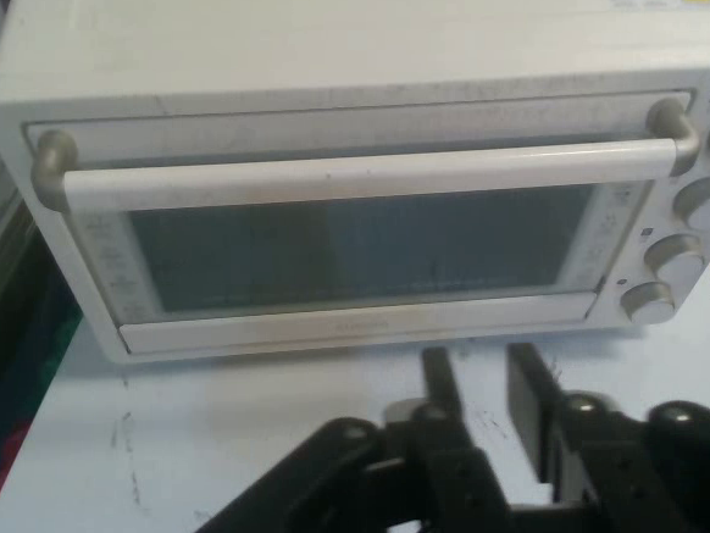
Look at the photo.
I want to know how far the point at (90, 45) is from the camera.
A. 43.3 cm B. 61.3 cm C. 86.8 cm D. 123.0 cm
A. 43.3 cm
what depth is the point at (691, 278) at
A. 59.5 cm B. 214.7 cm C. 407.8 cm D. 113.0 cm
A. 59.5 cm
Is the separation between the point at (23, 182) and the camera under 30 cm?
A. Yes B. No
B. No
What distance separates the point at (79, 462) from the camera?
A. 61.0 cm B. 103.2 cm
A. 61.0 cm
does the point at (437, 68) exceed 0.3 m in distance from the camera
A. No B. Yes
B. Yes
